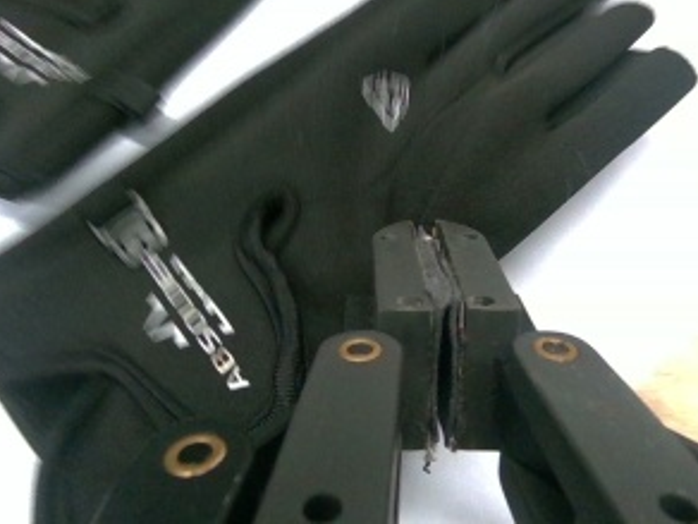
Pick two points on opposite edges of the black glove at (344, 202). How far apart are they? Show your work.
Physical size ≈ 20.7 cm
Endpoints: (17, 421), (640, 6)
Apparent size = √((640 − 17)² + (421 − 6)²) = 749 px
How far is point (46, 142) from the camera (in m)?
0.16
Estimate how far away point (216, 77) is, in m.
0.18
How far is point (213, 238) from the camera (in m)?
0.14
